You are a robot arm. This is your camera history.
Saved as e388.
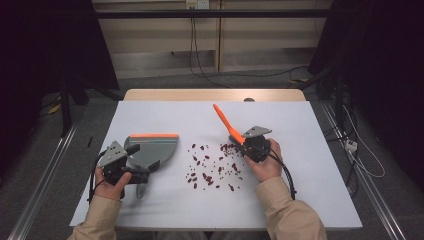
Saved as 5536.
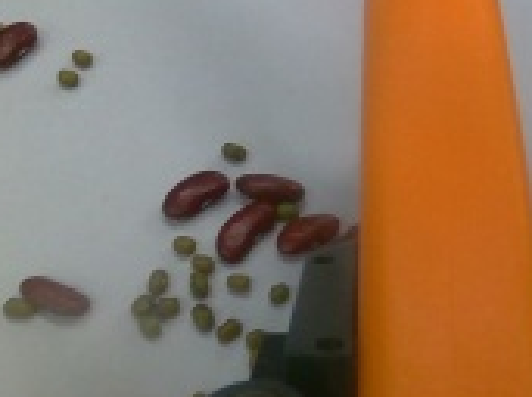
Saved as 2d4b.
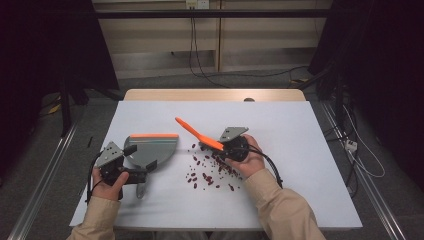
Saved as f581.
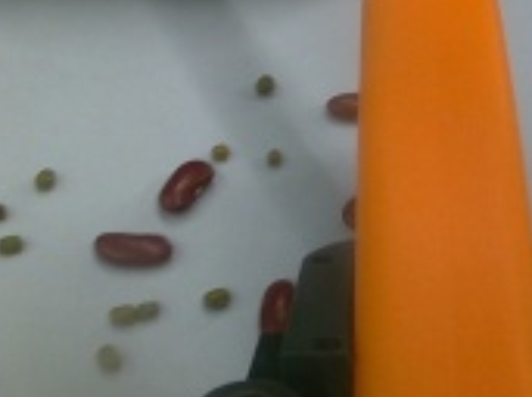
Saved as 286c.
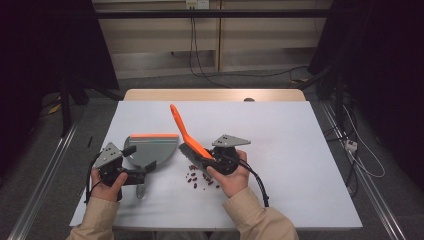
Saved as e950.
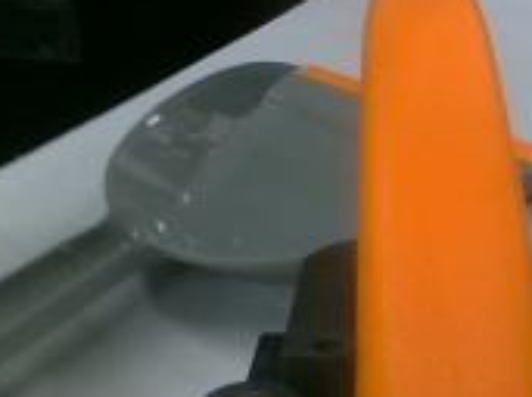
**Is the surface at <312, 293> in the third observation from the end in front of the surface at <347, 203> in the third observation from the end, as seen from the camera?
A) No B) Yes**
B) Yes

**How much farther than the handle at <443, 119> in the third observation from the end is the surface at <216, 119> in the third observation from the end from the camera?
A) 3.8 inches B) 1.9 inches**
A) 3.8 inches

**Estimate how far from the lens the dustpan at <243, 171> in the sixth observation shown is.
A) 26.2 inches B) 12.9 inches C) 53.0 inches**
B) 12.9 inches

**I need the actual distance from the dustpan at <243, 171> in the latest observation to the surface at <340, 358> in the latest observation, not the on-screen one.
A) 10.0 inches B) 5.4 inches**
A) 10.0 inches

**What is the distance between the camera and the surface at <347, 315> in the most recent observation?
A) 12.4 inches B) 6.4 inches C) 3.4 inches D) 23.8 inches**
C) 3.4 inches

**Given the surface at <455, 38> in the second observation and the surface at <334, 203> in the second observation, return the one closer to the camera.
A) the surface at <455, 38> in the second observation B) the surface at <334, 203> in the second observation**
A) the surface at <455, 38> in the second observation

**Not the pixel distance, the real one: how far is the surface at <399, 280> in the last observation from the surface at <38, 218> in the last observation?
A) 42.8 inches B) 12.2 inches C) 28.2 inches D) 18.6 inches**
B) 12.2 inches

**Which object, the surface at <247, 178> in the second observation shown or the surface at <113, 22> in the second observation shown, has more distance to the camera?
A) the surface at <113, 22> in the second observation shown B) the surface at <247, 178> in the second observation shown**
A) the surface at <113, 22> in the second observation shown

